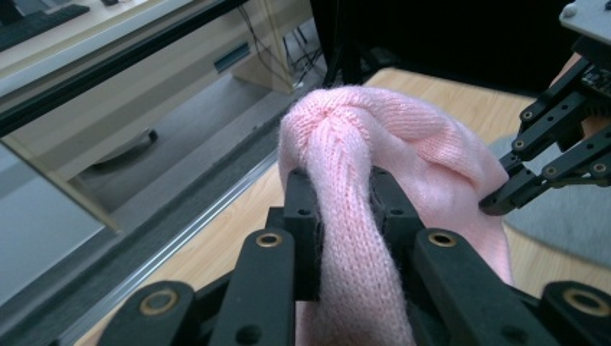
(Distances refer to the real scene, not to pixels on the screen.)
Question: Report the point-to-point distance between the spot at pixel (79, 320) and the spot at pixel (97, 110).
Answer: 0.77 meters

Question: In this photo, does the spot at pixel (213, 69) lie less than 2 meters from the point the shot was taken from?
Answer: Yes

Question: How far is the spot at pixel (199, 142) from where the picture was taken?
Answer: 1.71 meters

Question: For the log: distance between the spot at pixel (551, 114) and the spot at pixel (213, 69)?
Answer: 1.46 meters

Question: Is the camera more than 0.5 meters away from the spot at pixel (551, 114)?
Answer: No

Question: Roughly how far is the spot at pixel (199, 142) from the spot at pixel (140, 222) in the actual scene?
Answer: 0.53 meters

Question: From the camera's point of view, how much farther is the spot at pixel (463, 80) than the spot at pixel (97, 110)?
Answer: 0.26 meters

